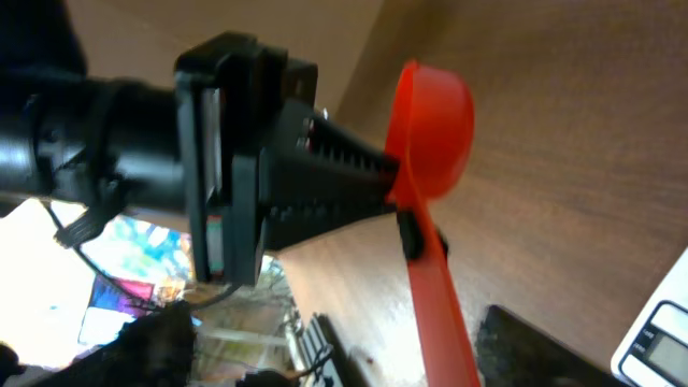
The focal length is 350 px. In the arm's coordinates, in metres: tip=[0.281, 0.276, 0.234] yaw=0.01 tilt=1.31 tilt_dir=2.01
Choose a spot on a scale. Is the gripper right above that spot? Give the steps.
Scale: pixel (650, 355)
Spot straight below the gripper: right of the image
Offset right in the image ≈ -0.011 m
Offset up in the image ≈ 0.019 m
Image right, in the arm's axes = (cos(yaw), sin(yaw)) = (cos(0.01), sin(0.01)) = (1.000, 0.010)
Image up, in the arm's axes = (-sin(yaw), cos(yaw)) = (-0.010, 1.000)
Move = offset right * image right + offset up * image up = -0.011 * (1.000, 0.010) + 0.019 * (-0.010, 1.000) = (-0.011, 0.019) m
Goal = tip + move = (0.281, 0.276) + (-0.011, 0.019) = (0.270, 0.295) m
Distance to move = sqrt((-0.011)^2 + 0.019^2) = 0.022 m
Lined up (within 0.02 m)? 0.022 >= 0.02, so no
